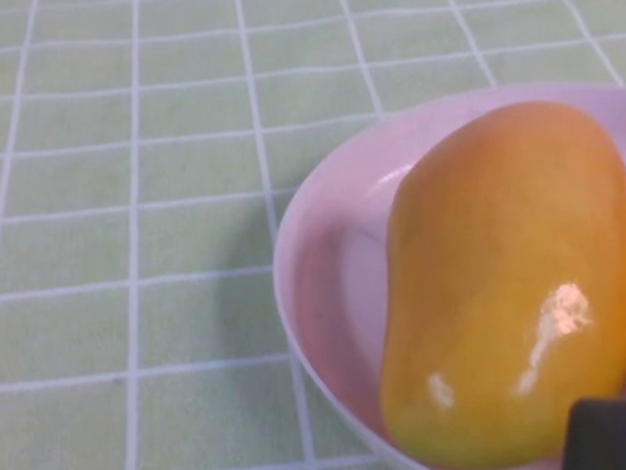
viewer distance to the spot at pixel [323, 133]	38.0cm
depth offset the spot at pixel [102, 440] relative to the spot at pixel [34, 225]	-7.4cm
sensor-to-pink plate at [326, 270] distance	30.8cm
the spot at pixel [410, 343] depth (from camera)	23.6cm
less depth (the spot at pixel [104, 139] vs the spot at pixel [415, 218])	The spot at pixel [415, 218]
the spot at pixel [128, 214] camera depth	34.6cm
